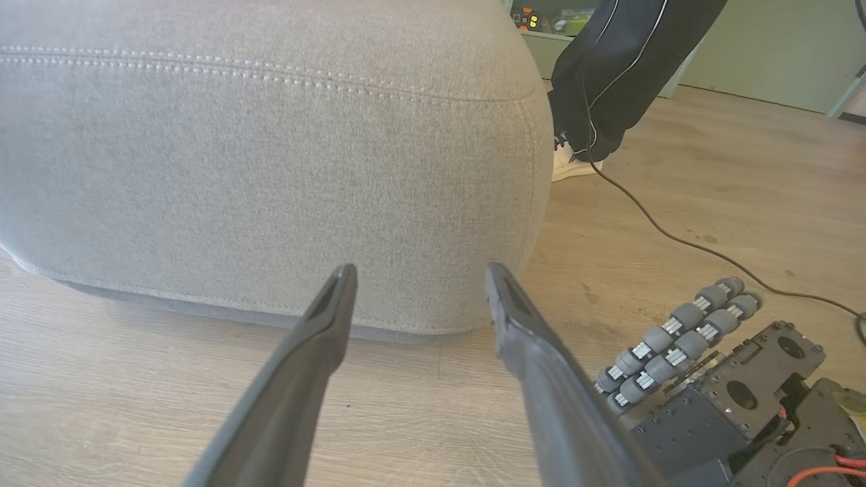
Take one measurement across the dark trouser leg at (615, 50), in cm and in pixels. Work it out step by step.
Physical size ≈ 20.4 cm
Edge pixels: (584, 27), (663, 87)
Size in the image = √((663 - 584)² + (87 - 27)²) = 99 px
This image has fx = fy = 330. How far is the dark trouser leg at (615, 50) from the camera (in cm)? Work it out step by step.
Distance = focal length · physical size / size in the image = 330 · 20.4 / 99 = 68.0 cm
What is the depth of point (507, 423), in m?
0.391
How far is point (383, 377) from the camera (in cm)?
41.6
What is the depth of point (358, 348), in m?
0.440
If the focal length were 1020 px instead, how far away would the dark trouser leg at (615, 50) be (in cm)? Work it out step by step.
Distance = focal length · physical size / size in the image = 1020 · 20.4 / 99 = 210.2 cm
